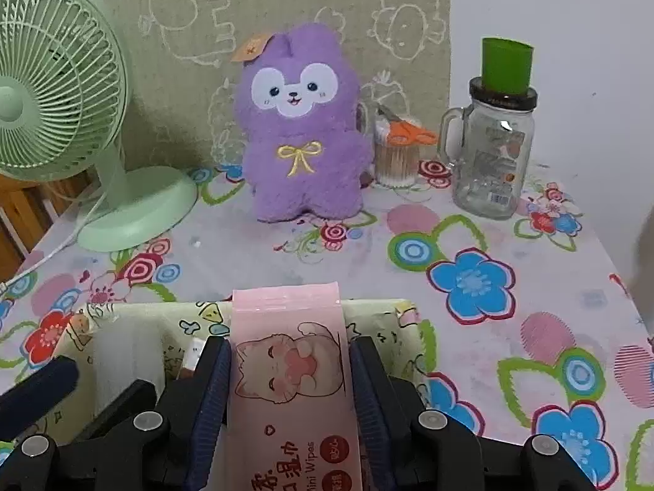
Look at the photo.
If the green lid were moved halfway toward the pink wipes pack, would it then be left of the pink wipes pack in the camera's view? No.
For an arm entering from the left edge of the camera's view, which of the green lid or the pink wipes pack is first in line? The pink wipes pack.
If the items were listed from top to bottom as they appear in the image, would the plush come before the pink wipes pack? Yes.
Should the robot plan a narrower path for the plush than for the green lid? No.
